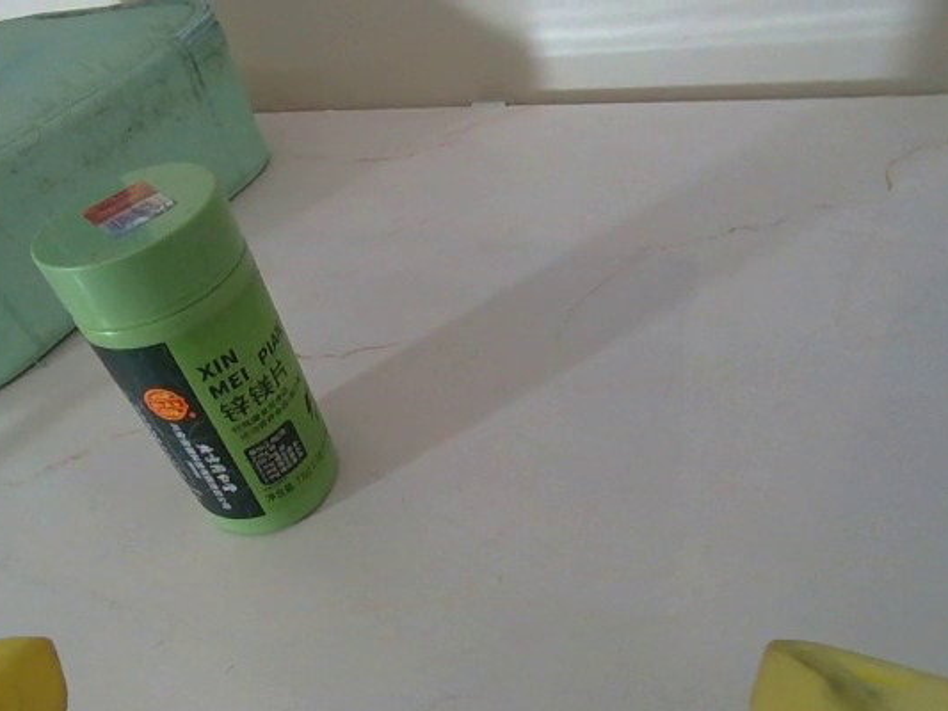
the bottle seen at (150,267) distance to camera: 16.2 cm
grip width for the bottle seen at (150,267): 4.7 cm
est. length of the bottle seen at (150,267): 11.1 cm
